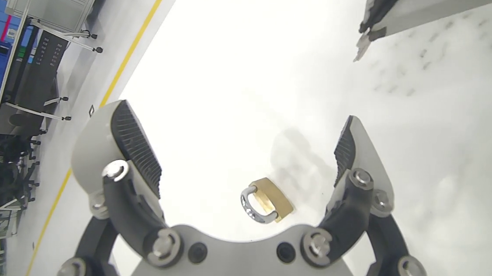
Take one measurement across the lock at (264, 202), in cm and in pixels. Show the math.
Real size ≈ 4.3 cm
Endpoints: (250, 184), (278, 221)
Apparent size = sqrt((278 - 250)^2 + (221 - 184)^2) = 46 px
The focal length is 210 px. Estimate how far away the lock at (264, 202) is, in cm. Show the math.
Distance = focal length * real size / apparent size = 210 * 4.3 / 46 = 19.6 cm
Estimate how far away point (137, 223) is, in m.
0.067
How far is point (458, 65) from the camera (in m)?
0.159
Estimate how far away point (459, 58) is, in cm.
16.0
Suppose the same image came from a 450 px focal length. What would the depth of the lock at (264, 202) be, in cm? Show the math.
Distance = focal length * real size / apparent size = 450 * 4.3 / 46 = 42.1 cm
